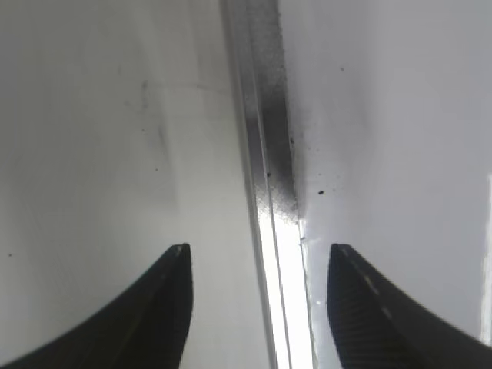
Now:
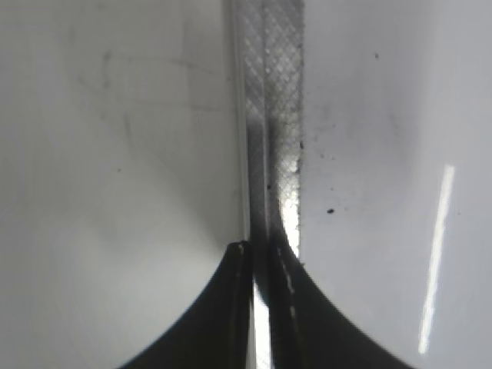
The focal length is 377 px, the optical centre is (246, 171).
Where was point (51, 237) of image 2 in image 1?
[106, 221]
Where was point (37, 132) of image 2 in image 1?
[97, 141]
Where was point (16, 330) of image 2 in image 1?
[79, 299]
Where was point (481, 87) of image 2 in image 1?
[441, 88]
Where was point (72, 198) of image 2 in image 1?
[122, 190]
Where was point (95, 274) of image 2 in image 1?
[139, 251]
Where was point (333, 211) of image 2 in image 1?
[323, 192]
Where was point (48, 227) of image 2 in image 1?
[104, 213]
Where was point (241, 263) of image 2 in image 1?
on the gripper
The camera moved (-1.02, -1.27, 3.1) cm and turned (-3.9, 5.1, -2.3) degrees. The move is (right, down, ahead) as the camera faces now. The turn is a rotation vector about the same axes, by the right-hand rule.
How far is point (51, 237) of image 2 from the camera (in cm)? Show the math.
Same point in image 1: (106, 221)
Lens distortion: small
Without the rotation = (106, 221) rotated by (3.9, -5.1, 2.3) degrees = (66, 190)
Shift in y = 190 - 237 = -47 px
Pixels from centre = 190 - 171 = 19 px
Depth = (focal length * move down - pixels from centre * move ahead) / shift = (377 * (-1.27) - 19 * 3.1) / (-47) = (-478.79 - 58.9) / (-47) = -537.69 / (-47) = 11.4 cm
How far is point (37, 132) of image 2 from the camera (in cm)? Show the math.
Same point in image 1: (97, 141)
Lens distortion: small
Without the rotation = (97, 141) rotated by (3.9, -5.1, 2.3) degrees = (57, 106)
Shift in y = 106 - 132 = -26 px
Pixels from centre = 106 - 171 = -65 px
Depth = (focal length * move down - pixels from centre * move ahead) / shift = (377 * (-1.27) - (-65) * 3.1) / (-26) = (-478.79 - (-201.5)) / (-26) = -277.29 / (-26) = 10.7 cm
